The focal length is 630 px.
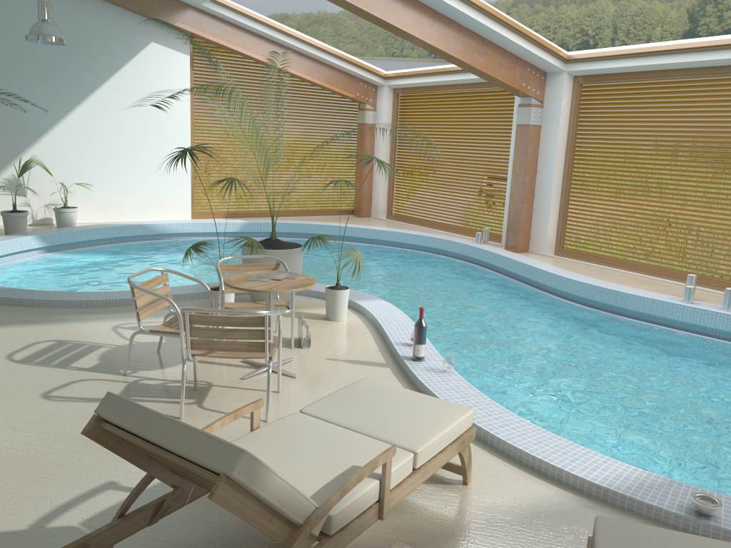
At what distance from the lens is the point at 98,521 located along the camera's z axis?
293cm

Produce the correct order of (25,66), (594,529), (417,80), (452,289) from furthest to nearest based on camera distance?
(417,80) → (25,66) → (452,289) → (594,529)

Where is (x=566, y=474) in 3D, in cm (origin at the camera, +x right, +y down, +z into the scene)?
(109, 109, 344)

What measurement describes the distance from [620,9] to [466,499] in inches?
653

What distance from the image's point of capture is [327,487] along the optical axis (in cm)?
250

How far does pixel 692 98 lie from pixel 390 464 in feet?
28.4

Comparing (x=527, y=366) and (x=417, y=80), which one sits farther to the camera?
(x=417, y=80)

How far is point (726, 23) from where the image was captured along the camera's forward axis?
15210 mm

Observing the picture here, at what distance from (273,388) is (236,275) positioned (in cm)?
93

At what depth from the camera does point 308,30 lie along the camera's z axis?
63.8ft

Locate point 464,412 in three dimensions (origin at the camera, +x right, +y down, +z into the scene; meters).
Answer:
(0.51, 0.72, 3.28)

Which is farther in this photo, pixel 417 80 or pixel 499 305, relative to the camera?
pixel 417 80

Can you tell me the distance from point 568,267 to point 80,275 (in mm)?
7294

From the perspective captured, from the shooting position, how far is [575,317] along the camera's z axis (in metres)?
7.99

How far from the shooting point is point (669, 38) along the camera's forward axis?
1591 centimetres

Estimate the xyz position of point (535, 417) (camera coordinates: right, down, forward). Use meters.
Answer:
(1.33, 1.12, 4.94)

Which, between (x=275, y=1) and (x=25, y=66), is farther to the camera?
(x=275, y=1)

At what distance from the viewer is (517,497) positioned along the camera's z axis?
10.8 ft

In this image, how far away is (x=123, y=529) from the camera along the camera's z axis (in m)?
2.41

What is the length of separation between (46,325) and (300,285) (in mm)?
2708

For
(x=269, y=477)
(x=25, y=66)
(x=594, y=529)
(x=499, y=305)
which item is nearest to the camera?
(x=269, y=477)

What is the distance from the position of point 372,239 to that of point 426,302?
15.5ft

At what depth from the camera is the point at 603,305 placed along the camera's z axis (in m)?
8.38
